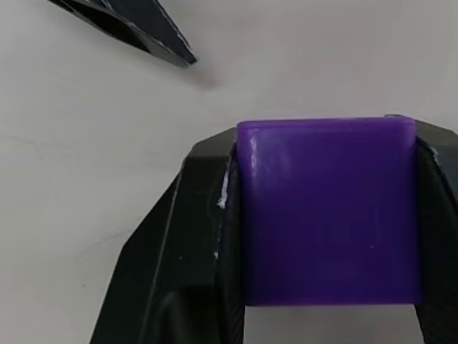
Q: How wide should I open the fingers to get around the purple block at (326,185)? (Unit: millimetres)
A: About 28 millimetres.
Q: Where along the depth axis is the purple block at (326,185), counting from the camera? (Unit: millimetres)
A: About 77 millimetres.
